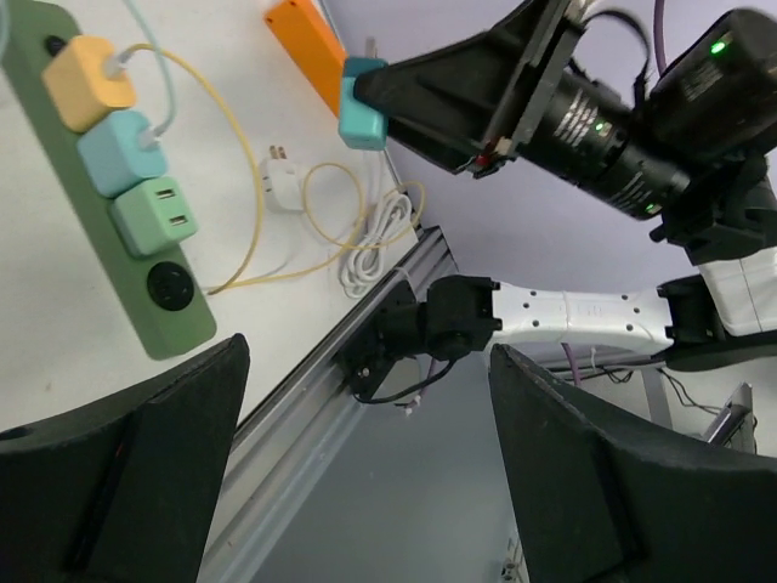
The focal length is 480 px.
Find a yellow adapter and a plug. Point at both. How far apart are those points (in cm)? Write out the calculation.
Yellow adapter: at (79, 85), depth ~ 27.9 cm
Plug: at (152, 215), depth ~ 29.1 cm
Offset in the image plane ~ 8.5 cm
Depth offset = 29.1 - 27.9 = 1.2 cm
Straight-line distance = sqrt(offset in the image plane**2 + depth offset**2) = sqrt(8.5**2 + 1.2**2) = 8.6 cm
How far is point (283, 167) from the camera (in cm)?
49.6
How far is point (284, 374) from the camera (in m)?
0.457
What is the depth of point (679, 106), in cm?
24.3
